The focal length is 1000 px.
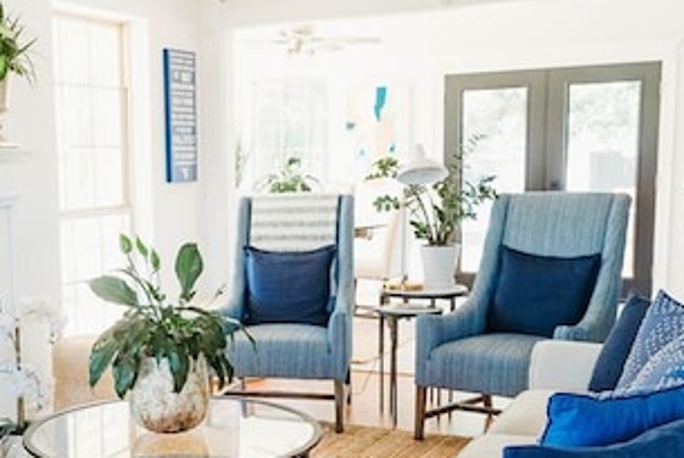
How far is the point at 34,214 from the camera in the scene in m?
4.88

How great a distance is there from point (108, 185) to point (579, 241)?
8.54 ft

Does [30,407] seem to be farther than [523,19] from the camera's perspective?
No

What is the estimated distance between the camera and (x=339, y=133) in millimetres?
9384

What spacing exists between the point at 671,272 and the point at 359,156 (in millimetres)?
2788

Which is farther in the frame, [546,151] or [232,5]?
[546,151]

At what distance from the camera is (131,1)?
5642 mm

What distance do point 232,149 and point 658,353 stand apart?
4.18 meters

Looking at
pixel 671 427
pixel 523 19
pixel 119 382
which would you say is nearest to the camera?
pixel 671 427

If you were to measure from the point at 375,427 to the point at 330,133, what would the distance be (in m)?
5.07

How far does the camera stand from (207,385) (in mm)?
2880

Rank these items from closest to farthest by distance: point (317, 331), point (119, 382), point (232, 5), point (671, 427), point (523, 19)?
point (671, 427), point (119, 382), point (317, 331), point (232, 5), point (523, 19)

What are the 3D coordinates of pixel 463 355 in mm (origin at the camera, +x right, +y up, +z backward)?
(503, -537, -4291)

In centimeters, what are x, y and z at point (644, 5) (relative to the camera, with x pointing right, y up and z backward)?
(226, 168, -820)

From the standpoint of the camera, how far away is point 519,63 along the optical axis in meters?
8.68

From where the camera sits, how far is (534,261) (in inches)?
183

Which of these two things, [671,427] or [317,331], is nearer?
[671,427]

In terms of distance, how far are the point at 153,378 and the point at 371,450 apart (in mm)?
1788

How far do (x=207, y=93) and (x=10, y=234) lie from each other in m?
2.26

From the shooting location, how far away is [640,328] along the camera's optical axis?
3.01 metres

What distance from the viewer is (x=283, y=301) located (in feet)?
15.9

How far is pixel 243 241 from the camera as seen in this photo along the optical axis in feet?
16.6

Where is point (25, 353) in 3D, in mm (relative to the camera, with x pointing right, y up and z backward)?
(-1502, -587, -4575)
